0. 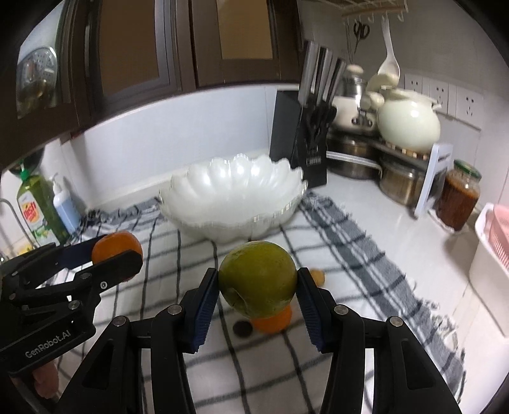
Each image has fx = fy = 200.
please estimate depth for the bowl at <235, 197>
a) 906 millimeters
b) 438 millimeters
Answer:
b) 438 millimeters
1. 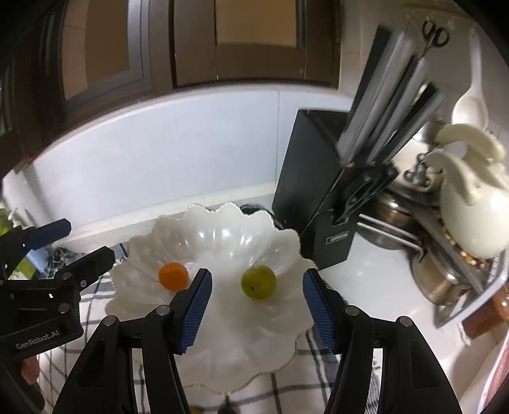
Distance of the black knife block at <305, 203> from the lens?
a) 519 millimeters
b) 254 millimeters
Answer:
b) 254 millimeters
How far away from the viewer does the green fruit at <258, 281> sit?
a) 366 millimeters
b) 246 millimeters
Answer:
b) 246 millimeters
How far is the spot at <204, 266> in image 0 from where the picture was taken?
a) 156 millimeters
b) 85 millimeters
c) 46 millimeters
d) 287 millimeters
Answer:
d) 287 millimeters
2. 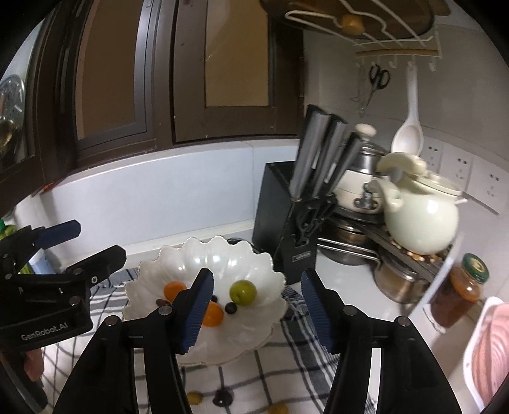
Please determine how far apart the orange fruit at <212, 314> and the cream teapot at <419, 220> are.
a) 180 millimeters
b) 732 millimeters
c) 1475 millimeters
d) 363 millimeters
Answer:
d) 363 millimeters
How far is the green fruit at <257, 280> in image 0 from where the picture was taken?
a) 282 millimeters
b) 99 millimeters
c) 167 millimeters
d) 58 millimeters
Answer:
b) 99 millimeters
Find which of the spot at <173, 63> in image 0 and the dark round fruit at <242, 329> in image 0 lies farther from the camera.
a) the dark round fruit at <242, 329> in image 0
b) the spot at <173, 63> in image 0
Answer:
b) the spot at <173, 63> in image 0
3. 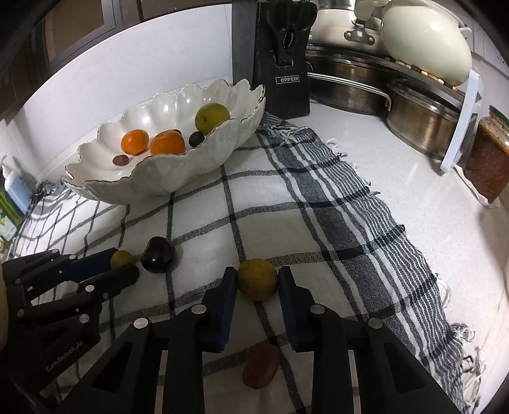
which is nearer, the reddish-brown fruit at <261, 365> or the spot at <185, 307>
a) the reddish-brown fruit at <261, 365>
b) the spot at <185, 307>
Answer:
a) the reddish-brown fruit at <261, 365>
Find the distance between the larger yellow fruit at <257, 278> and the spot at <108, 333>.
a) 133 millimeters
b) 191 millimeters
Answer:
a) 133 millimeters
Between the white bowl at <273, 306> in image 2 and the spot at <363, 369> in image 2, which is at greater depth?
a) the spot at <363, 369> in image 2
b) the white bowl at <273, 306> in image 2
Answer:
b) the white bowl at <273, 306> in image 2
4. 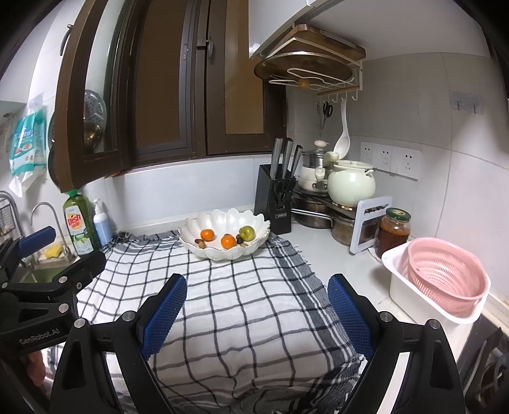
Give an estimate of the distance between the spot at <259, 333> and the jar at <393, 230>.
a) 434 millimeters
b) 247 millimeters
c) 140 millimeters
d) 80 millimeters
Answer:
a) 434 millimeters
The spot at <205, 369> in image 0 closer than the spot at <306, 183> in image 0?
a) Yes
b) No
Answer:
a) Yes
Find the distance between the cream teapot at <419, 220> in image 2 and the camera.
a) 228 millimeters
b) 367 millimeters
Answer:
a) 228 millimeters
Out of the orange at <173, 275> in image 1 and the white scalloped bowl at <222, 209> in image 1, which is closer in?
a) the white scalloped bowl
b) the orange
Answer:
b) the orange
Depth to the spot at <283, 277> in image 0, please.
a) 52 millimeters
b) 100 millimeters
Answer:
b) 100 millimeters
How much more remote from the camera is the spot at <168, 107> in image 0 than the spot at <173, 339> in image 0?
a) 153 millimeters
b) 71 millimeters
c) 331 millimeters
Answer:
c) 331 millimeters
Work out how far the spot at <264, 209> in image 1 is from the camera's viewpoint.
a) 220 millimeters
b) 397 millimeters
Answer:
b) 397 millimeters
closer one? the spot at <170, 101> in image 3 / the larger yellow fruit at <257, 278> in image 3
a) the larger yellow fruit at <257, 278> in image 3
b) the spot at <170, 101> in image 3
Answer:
a) the larger yellow fruit at <257, 278> in image 3
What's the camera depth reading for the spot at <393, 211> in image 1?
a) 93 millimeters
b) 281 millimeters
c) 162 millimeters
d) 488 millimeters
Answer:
b) 281 millimeters
